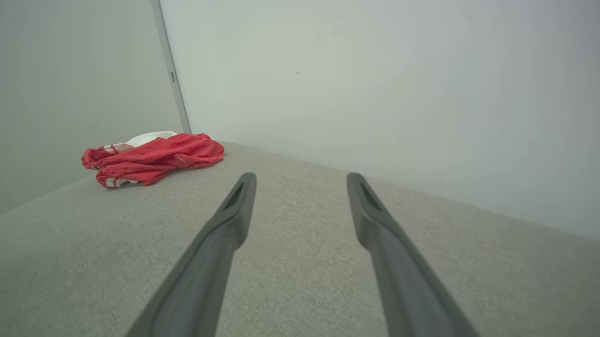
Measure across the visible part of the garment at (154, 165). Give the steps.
Real span ~ 7.7 cm
Opposite edges: (151, 141), (157, 181)
Apparent span = sqrt((157 - 151)**2 + (181 - 141)**2) = 40 px
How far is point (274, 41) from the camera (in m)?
0.628
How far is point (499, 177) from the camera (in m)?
0.450
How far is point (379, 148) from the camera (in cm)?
57.1
